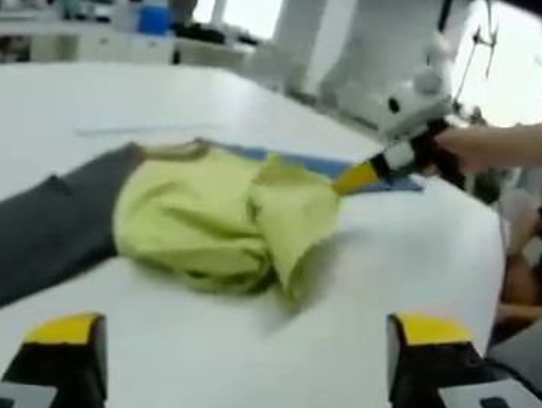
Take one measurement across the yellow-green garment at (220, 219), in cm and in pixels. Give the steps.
True size ~ 21.2 cm
Edges: (116, 206), (327, 234)
Size in pixels = sqrt((327 - 116)**2 + (234 - 206)**2) = 213 px
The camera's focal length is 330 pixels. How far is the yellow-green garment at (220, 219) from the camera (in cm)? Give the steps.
Distance from the camera = focal length * true size / size in pixels = 330 * 21.2 / 213 = 32.8 cm
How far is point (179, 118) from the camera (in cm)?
61.5
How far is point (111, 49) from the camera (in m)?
2.12
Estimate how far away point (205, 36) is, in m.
2.73
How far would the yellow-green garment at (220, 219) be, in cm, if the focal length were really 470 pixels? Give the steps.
Distance from the camera = focal length * true size / size in pixels = 470 * 21.2 / 213 = 46.8 cm
